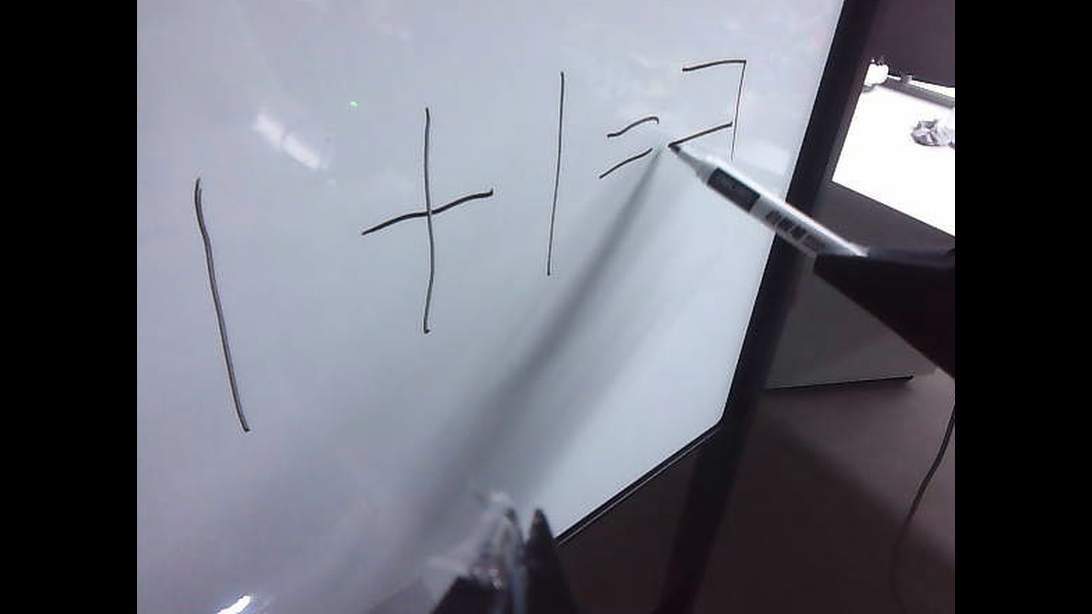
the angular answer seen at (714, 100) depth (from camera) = 378mm
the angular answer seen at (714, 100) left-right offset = right 86mm
